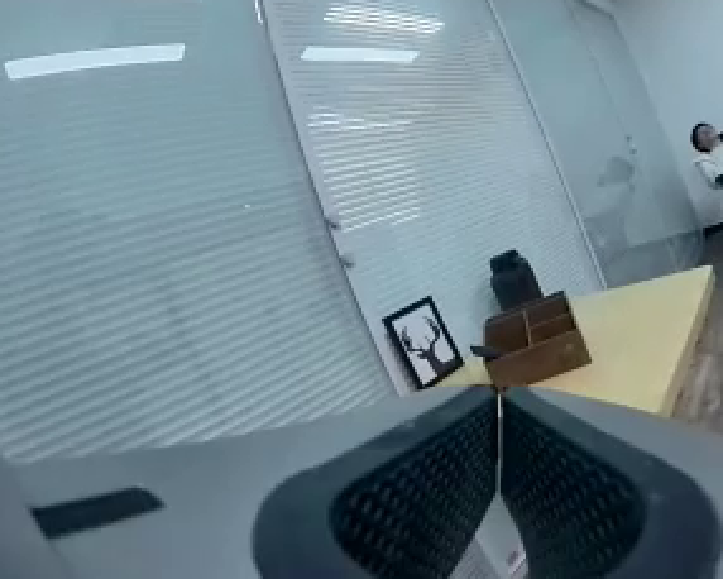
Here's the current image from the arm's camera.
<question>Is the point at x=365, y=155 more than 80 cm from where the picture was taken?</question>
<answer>Yes.</answer>
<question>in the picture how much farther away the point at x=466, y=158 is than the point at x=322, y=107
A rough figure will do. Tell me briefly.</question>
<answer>Roughly 21 cm farther from the camera.</answer>
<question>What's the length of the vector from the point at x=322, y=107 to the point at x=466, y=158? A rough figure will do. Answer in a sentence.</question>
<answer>My estimate is 51 cm.</answer>
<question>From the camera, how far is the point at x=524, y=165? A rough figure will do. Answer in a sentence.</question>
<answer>I'd estimate 132 cm.</answer>
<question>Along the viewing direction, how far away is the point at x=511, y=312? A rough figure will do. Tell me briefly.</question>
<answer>80 cm from the camera.</answer>
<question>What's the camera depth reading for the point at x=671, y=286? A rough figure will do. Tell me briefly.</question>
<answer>Roughly 71 cm.</answer>
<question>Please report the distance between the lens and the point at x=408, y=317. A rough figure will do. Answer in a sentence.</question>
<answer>The depth is 98 cm.</answer>
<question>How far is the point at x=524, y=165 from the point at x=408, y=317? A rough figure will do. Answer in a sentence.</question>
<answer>My estimate is 81 cm.</answer>
